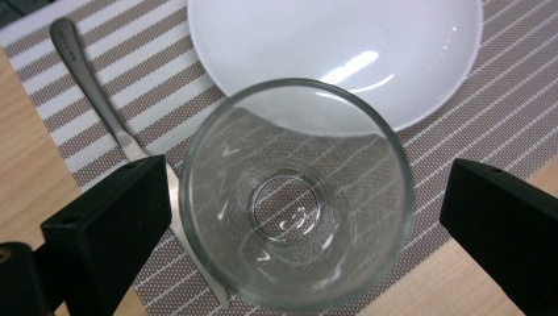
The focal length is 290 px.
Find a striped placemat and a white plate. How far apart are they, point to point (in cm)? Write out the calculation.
Striped placemat: pixel (462, 125), depth ≈ 19.2 cm
White plate: pixel (336, 45), depth ≈ 20.0 cm
Gap in the image plane ≈ 10.2 cm
Depth gap = 20.0 − 19.2 = 0.8 cm
Straight-line distance = √(gap in the image plane² + depth gap²) = √(10.2² + 0.8²) = 10.2 cm
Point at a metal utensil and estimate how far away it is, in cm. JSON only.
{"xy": [84, 79], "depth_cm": 19.6}
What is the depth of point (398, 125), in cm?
17.4
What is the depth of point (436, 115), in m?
0.19
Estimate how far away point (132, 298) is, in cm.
17.0
